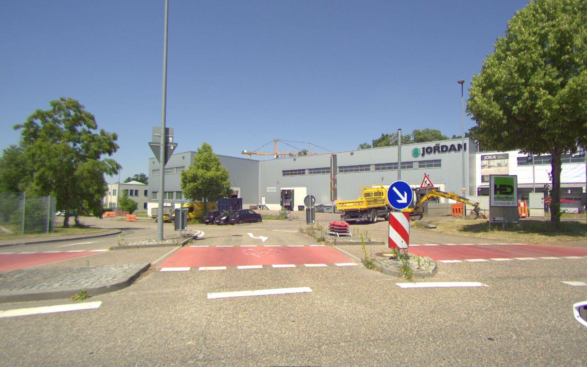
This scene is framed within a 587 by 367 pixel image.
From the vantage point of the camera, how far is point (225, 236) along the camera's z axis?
10.5m

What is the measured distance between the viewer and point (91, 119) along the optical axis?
22.6 metres

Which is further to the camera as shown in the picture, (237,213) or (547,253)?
(237,213)

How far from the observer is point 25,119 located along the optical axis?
20.3m

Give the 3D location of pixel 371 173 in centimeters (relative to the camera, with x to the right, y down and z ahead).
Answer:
(1337, -206, 5347)

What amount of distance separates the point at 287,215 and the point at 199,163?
1216 cm

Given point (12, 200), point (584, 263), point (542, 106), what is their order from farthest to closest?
point (12, 200)
point (542, 106)
point (584, 263)

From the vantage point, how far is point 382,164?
5214 centimetres

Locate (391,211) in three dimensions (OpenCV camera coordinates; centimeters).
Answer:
(204, 53, 640)

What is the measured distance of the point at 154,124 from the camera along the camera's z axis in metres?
8.97

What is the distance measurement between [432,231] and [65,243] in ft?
49.1

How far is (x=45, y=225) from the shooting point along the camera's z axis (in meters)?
17.7

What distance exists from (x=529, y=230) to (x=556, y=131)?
12.8 ft

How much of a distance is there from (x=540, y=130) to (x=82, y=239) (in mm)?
18331

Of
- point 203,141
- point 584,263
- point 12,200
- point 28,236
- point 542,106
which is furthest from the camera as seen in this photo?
point 203,141

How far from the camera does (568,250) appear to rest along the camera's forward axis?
842cm

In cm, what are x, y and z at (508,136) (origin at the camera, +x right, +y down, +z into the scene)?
(912, -202, 1288)

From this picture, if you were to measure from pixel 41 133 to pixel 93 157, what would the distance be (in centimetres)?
314

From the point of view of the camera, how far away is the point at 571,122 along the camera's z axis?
11.3m

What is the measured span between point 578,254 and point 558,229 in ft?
18.8

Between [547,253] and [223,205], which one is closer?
[547,253]

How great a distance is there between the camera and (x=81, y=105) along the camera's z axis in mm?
22382

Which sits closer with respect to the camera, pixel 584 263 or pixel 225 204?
pixel 584 263
